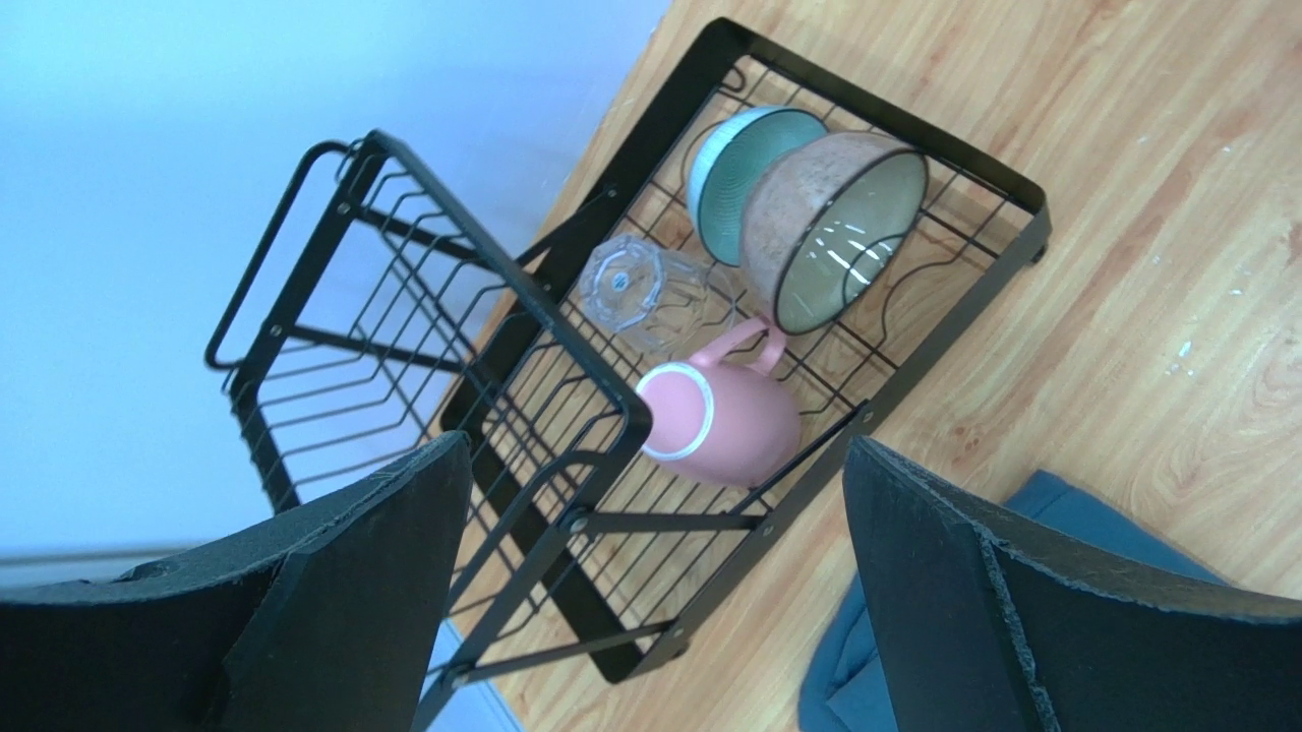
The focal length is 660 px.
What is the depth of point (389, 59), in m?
0.473
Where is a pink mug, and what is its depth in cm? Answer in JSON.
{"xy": [726, 420], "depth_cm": 37.1}
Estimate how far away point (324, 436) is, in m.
0.617
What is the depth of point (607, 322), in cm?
44.0
